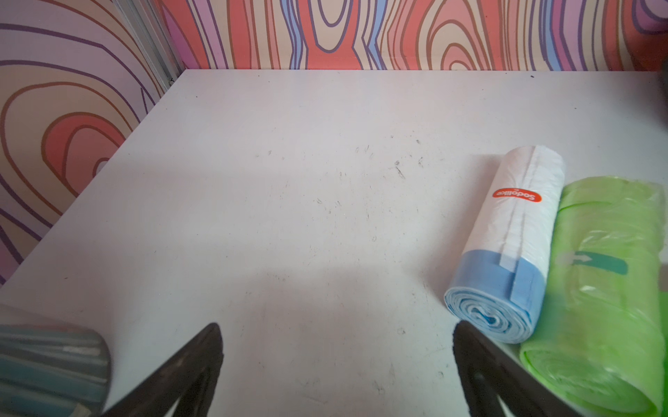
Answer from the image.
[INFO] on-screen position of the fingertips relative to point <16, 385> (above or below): above
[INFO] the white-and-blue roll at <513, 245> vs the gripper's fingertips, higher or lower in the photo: higher
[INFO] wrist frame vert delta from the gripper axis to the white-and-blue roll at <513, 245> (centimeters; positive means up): +0.5
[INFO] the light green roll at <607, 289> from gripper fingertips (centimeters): 13.9
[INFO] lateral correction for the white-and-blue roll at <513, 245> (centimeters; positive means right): +10.5
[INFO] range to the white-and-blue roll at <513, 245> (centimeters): 13.8
